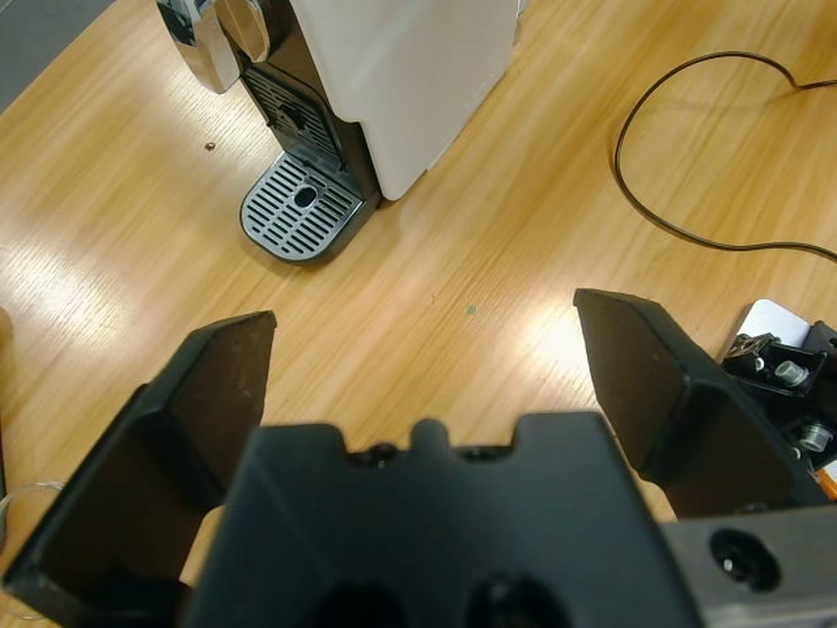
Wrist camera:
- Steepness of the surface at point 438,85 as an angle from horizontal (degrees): 89
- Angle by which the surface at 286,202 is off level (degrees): 3
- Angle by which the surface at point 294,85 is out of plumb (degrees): 1
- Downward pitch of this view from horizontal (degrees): 73
